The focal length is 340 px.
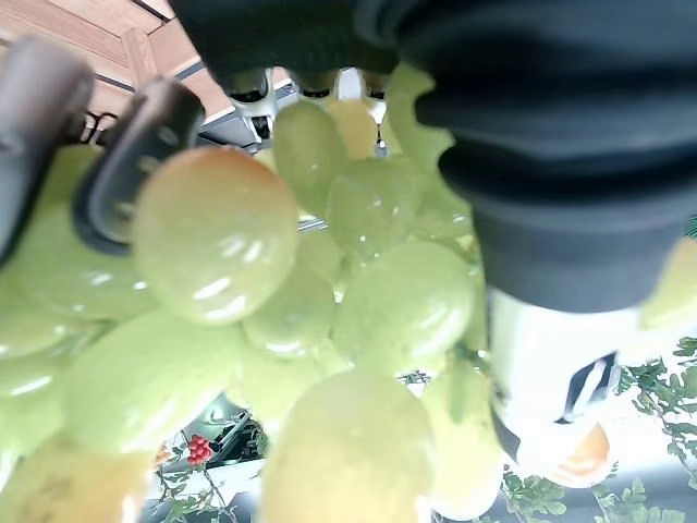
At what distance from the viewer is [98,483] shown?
0.07m

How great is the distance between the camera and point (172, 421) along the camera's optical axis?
0.08 metres

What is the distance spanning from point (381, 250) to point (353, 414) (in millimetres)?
41

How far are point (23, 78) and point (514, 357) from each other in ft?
0.35

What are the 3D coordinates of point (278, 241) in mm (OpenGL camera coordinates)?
(-16, 8, -71)

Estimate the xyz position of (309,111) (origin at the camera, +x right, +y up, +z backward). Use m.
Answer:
(-0.014, 0.051, -0.104)

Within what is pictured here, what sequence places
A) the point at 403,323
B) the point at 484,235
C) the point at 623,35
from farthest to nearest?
1. the point at 403,323
2. the point at 484,235
3. the point at 623,35

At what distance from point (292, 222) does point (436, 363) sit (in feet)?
0.18

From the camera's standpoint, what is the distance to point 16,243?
0.223ft

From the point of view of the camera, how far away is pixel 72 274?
69 mm

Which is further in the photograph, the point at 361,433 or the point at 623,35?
the point at 361,433

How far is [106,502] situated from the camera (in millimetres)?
72

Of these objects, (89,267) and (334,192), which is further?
(334,192)

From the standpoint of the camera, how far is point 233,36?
71 mm

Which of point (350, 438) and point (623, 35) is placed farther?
point (350, 438)

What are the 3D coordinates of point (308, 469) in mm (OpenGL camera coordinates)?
(-9, -38, -69)

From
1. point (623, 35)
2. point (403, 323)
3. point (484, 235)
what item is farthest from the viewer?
point (403, 323)

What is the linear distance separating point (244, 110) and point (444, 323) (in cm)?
8.8

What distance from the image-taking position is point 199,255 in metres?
0.06

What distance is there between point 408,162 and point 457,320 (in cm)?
4.2

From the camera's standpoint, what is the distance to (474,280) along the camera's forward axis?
87 mm

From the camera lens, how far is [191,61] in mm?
389
